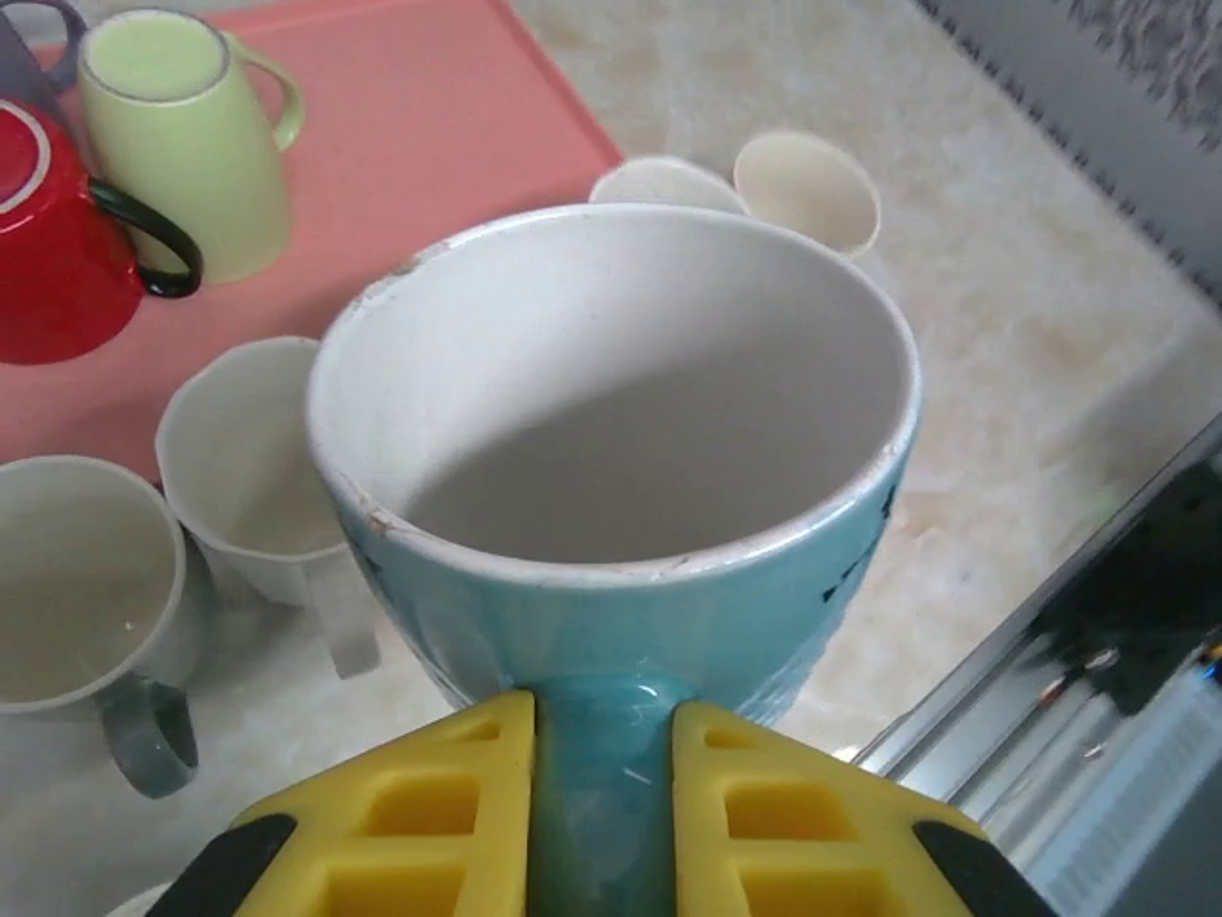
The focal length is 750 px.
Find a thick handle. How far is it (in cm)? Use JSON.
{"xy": [146, 715], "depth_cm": 23.3}
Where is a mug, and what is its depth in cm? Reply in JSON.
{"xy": [613, 430], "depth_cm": 15.3}
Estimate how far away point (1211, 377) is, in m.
0.548
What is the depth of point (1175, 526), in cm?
43.2
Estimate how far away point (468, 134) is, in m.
0.469
